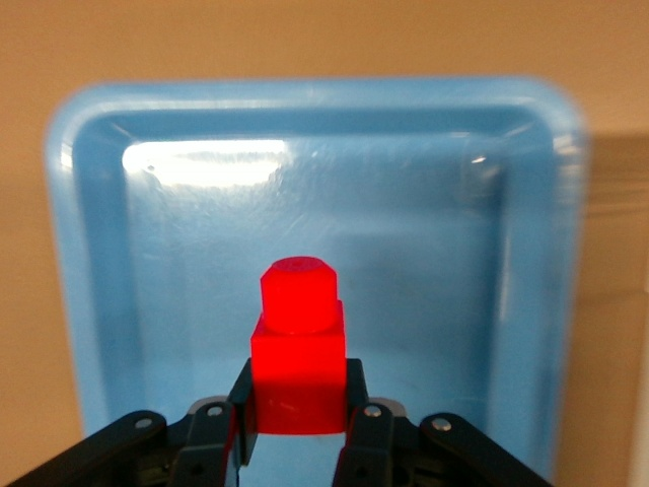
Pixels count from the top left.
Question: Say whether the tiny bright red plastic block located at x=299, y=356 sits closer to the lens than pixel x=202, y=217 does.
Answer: Yes

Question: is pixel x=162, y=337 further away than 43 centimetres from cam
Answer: No

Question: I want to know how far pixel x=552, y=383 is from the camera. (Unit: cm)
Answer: 21.3 centimetres

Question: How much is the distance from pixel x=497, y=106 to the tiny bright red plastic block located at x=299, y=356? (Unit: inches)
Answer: 6.0 inches

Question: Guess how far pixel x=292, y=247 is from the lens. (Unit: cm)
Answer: 23.2 centimetres

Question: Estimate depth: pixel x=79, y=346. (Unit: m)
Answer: 0.214 metres

